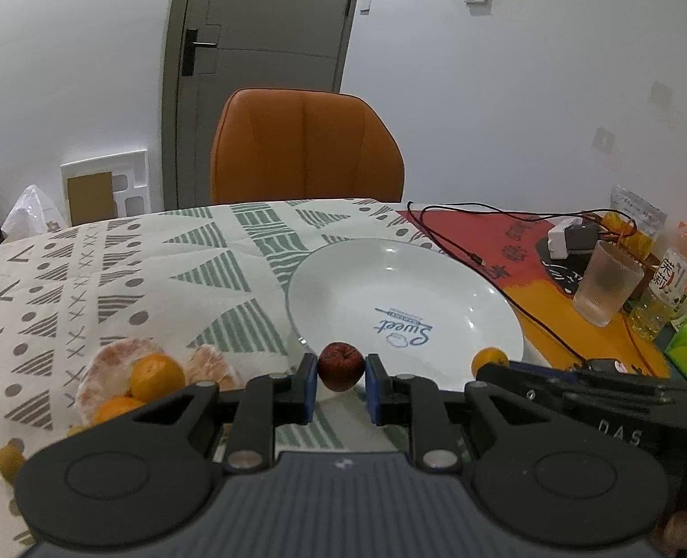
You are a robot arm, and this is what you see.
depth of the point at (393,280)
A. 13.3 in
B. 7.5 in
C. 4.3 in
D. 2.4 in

A. 13.3 in

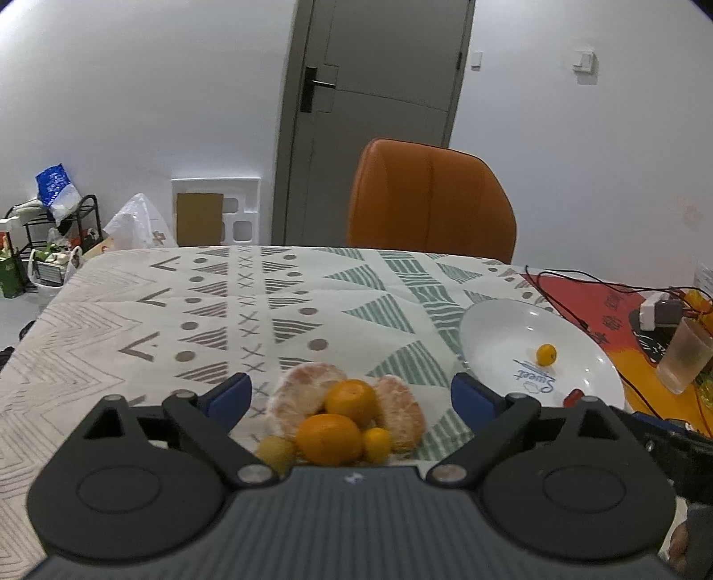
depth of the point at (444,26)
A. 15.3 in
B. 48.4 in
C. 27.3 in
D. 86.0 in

B. 48.4 in

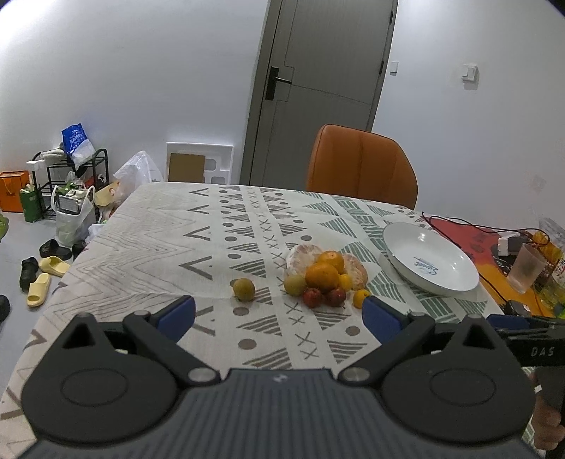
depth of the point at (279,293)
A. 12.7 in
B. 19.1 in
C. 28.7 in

A. 12.7 in

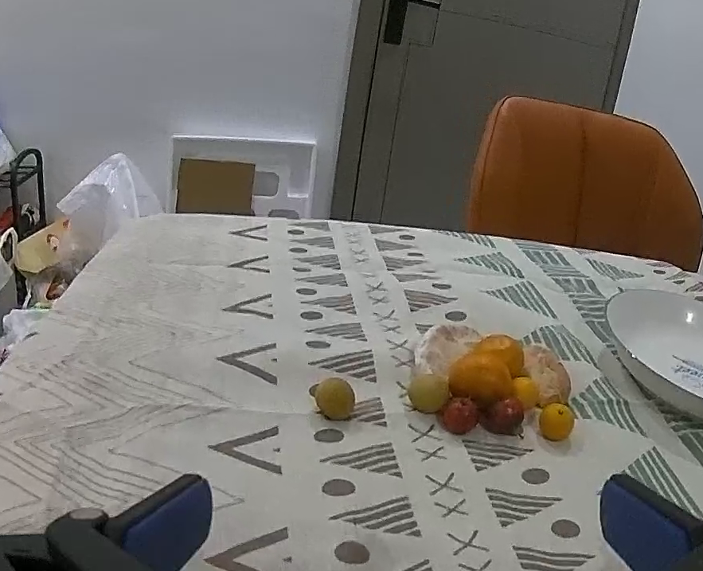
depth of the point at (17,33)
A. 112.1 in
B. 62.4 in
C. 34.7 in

B. 62.4 in

